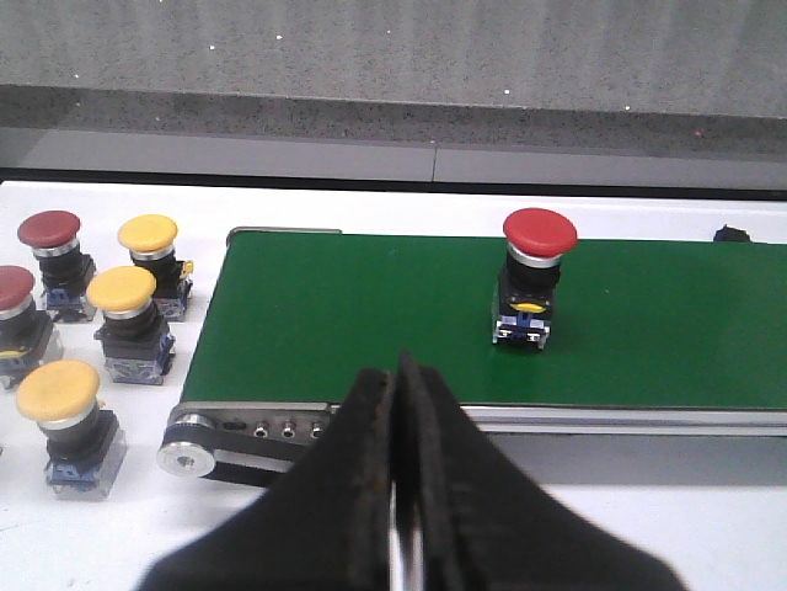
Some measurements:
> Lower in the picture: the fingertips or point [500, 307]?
the fingertips
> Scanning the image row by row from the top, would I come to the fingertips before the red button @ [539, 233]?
no
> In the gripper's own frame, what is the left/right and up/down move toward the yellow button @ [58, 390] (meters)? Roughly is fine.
left by 0.17 m / down by 0.09 m
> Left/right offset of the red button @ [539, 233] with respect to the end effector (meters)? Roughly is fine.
right by 0.08 m
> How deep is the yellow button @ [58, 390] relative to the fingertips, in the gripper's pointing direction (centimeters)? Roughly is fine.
approximately 17 cm
